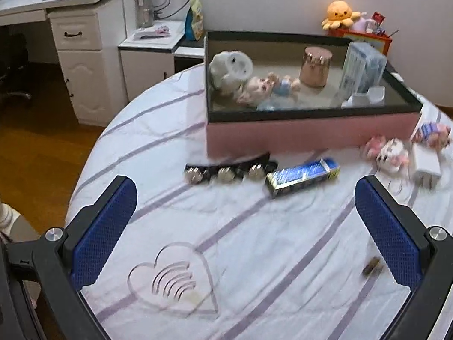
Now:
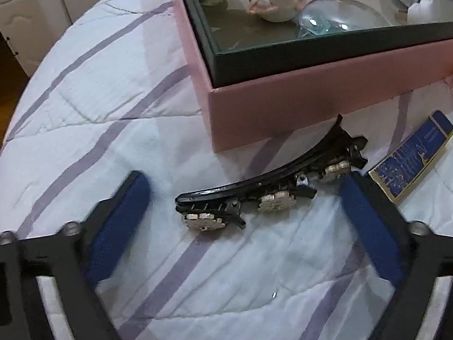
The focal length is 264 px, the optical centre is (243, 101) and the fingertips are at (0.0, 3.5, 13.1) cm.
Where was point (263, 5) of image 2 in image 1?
[245, 98]
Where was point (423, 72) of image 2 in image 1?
[336, 136]
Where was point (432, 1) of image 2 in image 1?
[353, 96]
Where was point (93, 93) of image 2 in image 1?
[157, 124]
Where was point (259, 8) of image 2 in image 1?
[244, 99]
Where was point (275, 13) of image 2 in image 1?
[252, 103]
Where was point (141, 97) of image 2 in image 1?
[181, 130]
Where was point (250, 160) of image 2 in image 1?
[221, 162]
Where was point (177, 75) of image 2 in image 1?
[199, 124]
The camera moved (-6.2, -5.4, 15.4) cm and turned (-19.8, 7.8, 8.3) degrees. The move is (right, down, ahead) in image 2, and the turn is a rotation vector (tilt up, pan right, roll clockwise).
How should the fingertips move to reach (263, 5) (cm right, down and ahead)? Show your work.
In image 1: (245, 98)
Lens distortion: small
Without the rotation = (245, 98) rotated by (19.8, -7.8, -8.3) degrees = (200, 5)
Disparity in x = 200 - 263 = -63 px
Pixels from centre = 200 - 243 = -43 px
Depth = (focal length × move right - pixels from centre × move ahead) / disparity = (264 × (-6.2) - (-43) × 15.4) / (-63) = (-1636.8 - (-662.2)) / (-63) = -974.6 / (-63) = 15.5 cm
Right of the camera ≈ 1.2 cm
Down from the camera ≈ -5.9 cm
From the fingertips = (right, down, depth) - fingertips = (1.2, -5.9, 15.5) - (0.0, 3.5, 13.1) = (1.2, -9.4, 2.4) cm
Would closing now pinch that exact spot? no
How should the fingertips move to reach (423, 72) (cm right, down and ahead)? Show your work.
In image 1: (336, 136)
Lens distortion: too large to triangulate
Estimated depth ≈ 14.2 cm
Right of the camera ≈ 11.7 cm
Down from the camera ≈ -1.9 cm
From the fingertips = (right, down, depth) - fingertips = (11.7, -1.9, 14.2) - (0.0, 3.5, 13.1) = (11.7, -5.4, 1.1) cm
Would closing now pinch that exact spot? no
